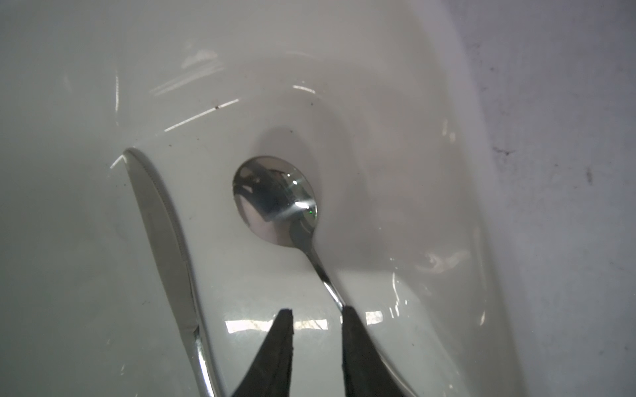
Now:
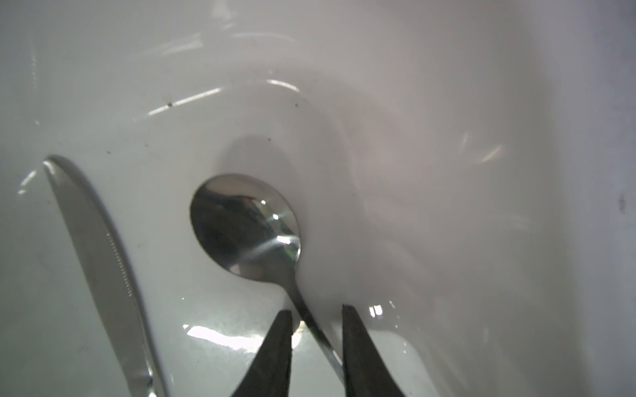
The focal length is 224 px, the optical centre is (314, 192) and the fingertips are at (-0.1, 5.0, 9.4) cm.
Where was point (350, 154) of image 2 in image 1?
[354, 140]
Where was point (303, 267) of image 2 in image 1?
[319, 233]
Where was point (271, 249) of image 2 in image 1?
[294, 216]
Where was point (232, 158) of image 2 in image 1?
[263, 144]
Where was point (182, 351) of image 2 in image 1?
[221, 306]
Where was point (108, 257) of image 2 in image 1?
[167, 228]
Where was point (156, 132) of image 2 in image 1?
[206, 128]
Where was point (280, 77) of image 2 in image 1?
[300, 83]
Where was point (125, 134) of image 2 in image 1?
[182, 130]
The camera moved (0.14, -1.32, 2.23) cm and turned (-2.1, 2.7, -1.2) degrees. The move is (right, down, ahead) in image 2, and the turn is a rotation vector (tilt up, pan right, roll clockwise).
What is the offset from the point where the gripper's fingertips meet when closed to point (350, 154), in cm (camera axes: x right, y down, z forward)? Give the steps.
Same point in image 1: (354, 140)
Lens distortion: small, but non-square pixels can throw off triangulation
Depth by eye ≈ 8.2 cm
Right of the camera = (x - centre x) · depth / focal length = (350 - 314) · 8.2 / 224 = 1.3 cm
Down from the camera = (y - centre y) · depth / focal length = (154 - 192) · 8.2 / 224 = -1.4 cm
Offset = (right, down, depth) - fingertips = (1.3, -1.4, 8.2) - (-0.1, 5.0, 9.4) = (1.4, -6.4, -1.2) cm
Is that point where the fingertips would close? no
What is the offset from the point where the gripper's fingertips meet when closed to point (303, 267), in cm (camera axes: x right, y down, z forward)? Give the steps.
Same point in image 1: (319, 233)
Lens distortion: small
Corrected for the turn = (319, 233) rotated by (2.1, -2.7, 1.2) degrees = (308, 225)
Disparity in y = 225 - 267 = -42 px
Pixels from centre = 225 - 192 = 33 px
Depth = (focal length · move down - pixels from centre · move ahead) / disparity = (224 · (-1.32) - 33 · 2.23) / (-42) = (-295.68 - 73.59) / (-42) = -369.27 / (-42) = 8.8 cm
Right of the camera ≈ -0.4 cm
Down from the camera ≈ 2.8 cm
Offset = (right, down, depth) - fingertips = (-0.4, 2.8, 8.8) - (-0.1, 5.0, 9.4) = (-0.3, -2.2, -0.6) cm
Is that point where the fingertips would close? no
